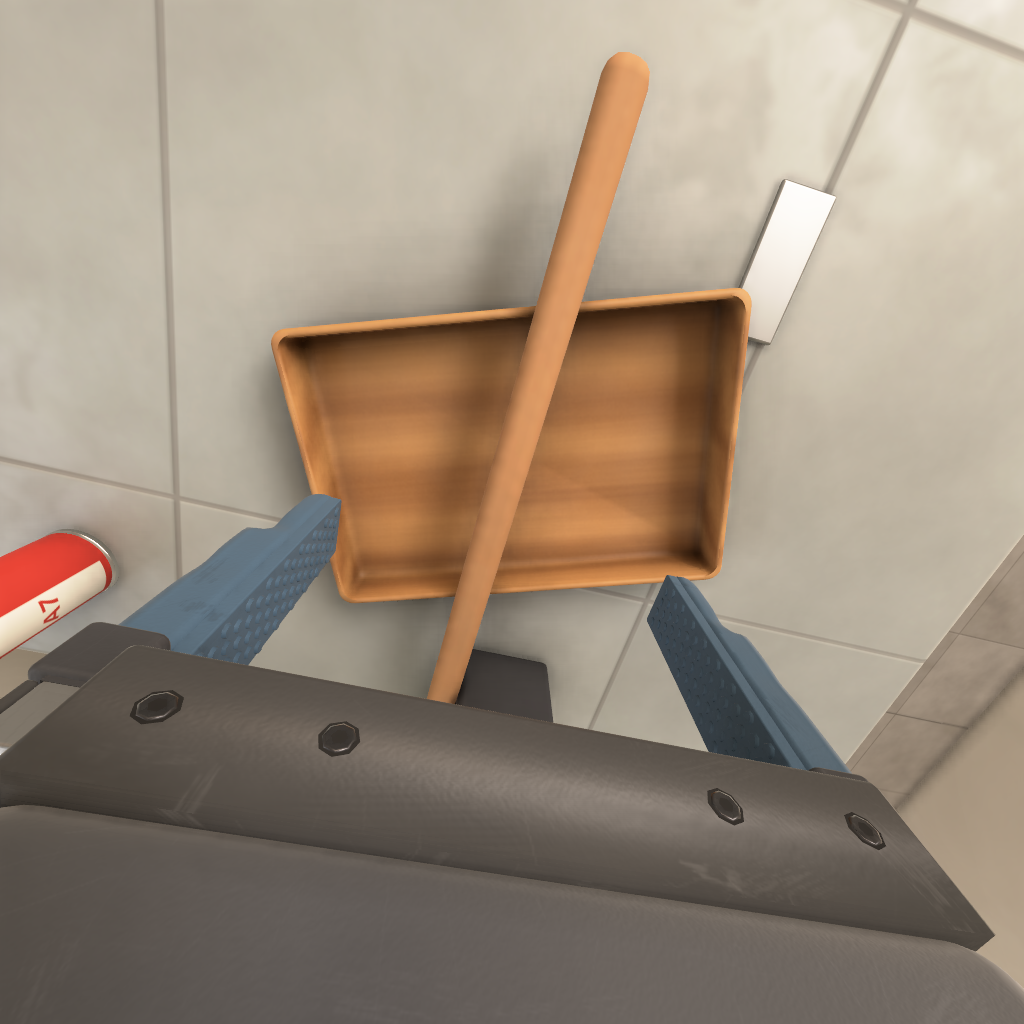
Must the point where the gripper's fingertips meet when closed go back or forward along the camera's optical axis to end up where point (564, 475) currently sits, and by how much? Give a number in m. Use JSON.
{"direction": "forward", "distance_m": 0.104}

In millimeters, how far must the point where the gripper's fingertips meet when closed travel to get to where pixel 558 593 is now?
151

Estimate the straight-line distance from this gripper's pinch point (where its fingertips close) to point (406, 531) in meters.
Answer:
0.133

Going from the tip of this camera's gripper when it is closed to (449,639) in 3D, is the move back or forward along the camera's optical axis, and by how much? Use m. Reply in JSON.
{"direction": "forward", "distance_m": 0.100}

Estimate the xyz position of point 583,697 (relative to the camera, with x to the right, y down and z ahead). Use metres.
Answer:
(0.053, 0.138, 0.329)

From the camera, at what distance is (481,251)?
21.7 cm

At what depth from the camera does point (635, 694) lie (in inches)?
12.94

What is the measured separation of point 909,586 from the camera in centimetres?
29.4

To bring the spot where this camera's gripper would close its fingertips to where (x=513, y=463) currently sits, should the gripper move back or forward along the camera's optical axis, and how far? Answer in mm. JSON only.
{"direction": "forward", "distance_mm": 58}

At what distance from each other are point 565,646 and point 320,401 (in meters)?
0.220

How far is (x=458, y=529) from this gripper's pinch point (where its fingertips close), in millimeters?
121

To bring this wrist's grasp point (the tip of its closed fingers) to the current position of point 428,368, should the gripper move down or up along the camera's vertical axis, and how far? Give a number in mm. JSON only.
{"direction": "up", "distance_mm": 93}

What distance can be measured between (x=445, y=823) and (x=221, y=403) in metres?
0.266

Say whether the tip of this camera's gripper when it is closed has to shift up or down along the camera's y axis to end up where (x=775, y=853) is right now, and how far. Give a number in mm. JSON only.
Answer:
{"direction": "down", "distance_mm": 24}

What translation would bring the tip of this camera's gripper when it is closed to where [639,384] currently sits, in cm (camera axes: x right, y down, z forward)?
(7.0, -8.5, 8.4)

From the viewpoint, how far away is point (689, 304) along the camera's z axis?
0.219m

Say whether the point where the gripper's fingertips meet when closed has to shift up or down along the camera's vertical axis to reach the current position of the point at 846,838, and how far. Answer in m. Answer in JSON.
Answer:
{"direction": "down", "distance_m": 0.026}

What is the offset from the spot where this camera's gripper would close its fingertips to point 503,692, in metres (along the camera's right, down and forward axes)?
(-0.002, 0.096, 0.127)

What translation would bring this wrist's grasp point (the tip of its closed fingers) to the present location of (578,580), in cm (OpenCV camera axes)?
(4.1, 2.2, 10.5)

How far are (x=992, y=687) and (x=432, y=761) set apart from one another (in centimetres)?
191.4
